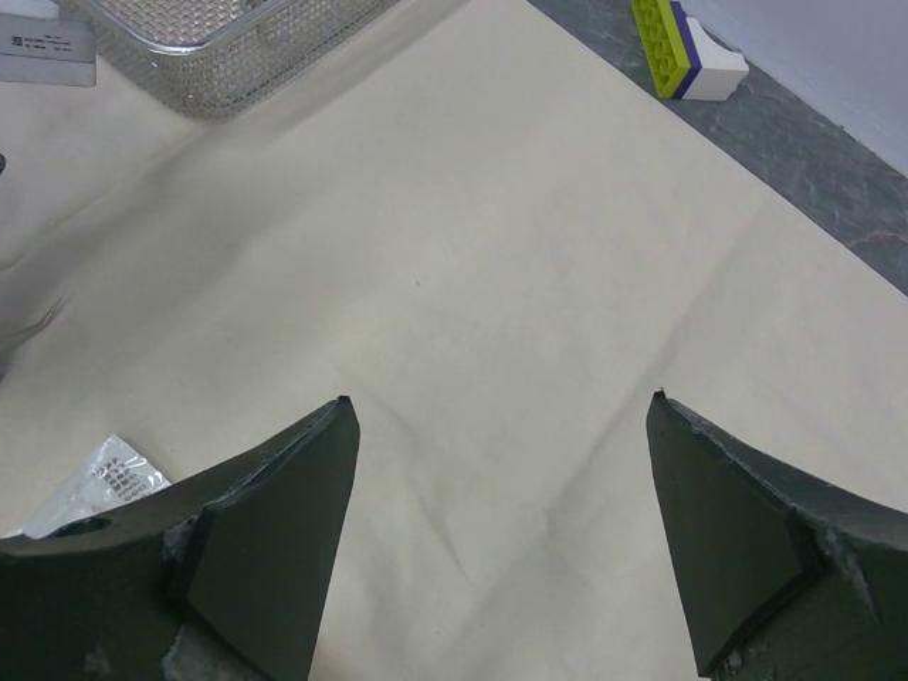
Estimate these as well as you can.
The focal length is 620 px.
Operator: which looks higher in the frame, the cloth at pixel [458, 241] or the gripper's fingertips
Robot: the cloth at pixel [458, 241]
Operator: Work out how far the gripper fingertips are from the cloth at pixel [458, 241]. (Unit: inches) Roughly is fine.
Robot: 9 inches
